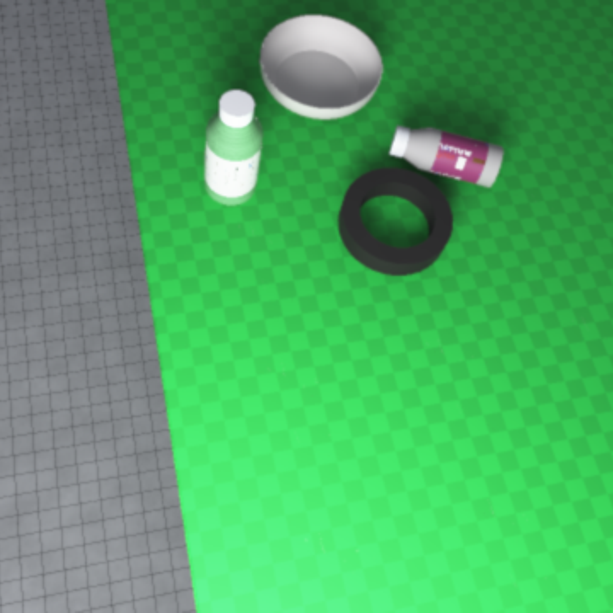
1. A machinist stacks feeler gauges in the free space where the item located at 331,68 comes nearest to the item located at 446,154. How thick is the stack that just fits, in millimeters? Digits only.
42
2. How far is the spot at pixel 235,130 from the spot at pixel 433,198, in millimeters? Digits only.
218
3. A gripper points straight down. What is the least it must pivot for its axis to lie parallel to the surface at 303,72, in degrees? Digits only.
90
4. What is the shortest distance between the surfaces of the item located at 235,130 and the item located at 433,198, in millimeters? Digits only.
88
